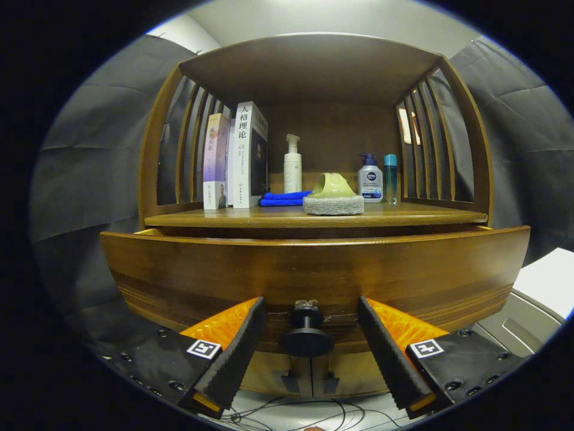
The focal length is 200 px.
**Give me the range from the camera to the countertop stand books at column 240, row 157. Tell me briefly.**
Close to 0.369 m.

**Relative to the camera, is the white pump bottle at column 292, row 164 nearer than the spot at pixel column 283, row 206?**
No

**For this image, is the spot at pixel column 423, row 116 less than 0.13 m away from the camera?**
No

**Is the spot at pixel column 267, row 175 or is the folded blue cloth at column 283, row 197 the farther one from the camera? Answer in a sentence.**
The spot at pixel column 267, row 175 is deeper.

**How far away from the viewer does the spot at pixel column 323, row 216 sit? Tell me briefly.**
Looks like 0.217 m.

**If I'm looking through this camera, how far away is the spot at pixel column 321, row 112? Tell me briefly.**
Depth: 0.518 m.

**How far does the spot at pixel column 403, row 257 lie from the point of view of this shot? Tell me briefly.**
Around 0.125 m.

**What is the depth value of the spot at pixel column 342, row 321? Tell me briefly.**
About 0.137 m.

